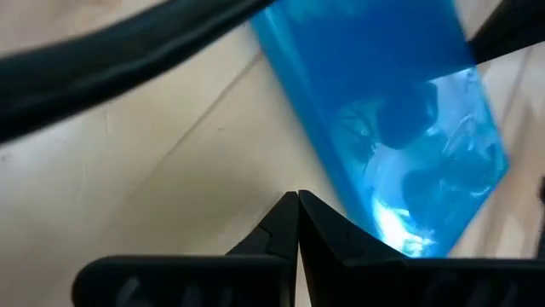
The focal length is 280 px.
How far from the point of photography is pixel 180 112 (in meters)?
0.098

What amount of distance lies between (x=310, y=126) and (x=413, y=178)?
2.90 inches

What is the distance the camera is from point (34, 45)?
79mm

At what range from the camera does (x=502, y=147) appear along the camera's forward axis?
20.5 centimetres

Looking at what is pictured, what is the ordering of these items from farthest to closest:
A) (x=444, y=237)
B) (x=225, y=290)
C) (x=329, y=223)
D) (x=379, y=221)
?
1. (x=444, y=237)
2. (x=379, y=221)
3. (x=329, y=223)
4. (x=225, y=290)

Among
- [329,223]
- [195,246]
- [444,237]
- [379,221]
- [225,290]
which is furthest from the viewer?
[444,237]

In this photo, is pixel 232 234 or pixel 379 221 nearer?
pixel 232 234

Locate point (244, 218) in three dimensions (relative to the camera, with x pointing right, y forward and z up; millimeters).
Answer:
(-12, 107, -24)

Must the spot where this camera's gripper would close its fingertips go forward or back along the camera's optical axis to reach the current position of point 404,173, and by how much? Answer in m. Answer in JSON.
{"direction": "forward", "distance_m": 0.041}

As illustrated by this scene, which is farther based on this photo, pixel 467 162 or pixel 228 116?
pixel 467 162

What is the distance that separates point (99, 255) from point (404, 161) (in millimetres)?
145

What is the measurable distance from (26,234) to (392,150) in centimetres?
15.1

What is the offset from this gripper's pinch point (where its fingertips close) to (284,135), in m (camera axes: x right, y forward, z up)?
(-0.006, 0.008, 0.028)

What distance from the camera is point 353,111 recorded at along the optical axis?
13.3 centimetres

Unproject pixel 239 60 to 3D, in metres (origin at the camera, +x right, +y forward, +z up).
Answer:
(-0.014, 0.109, 0.038)

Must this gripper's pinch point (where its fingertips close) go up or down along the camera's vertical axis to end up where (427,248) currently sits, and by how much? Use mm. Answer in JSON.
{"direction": "down", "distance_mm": 34}

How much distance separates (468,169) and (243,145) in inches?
6.26

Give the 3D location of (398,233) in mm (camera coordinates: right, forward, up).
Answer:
(66, 146, -41)

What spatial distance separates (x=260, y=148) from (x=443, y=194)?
0.408ft

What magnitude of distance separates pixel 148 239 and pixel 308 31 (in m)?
0.104

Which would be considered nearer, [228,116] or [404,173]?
[228,116]

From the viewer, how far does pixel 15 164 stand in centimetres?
7.5

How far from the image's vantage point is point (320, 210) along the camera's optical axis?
3.37 inches

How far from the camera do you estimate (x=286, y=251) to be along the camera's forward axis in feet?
0.203

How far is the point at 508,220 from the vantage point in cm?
21.1

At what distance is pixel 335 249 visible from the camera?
0.062 m

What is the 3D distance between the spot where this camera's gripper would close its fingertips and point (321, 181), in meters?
0.022
